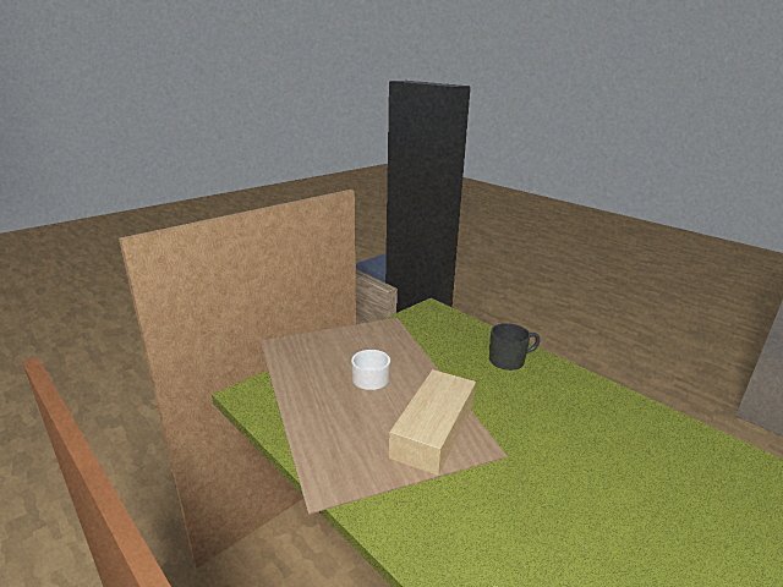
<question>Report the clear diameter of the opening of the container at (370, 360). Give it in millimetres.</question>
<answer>70</answer>
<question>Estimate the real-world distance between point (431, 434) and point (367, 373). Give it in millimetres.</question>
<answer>222</answer>
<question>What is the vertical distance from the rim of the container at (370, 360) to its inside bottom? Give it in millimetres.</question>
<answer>43</answer>
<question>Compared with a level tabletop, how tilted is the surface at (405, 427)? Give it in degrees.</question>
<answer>0</answer>
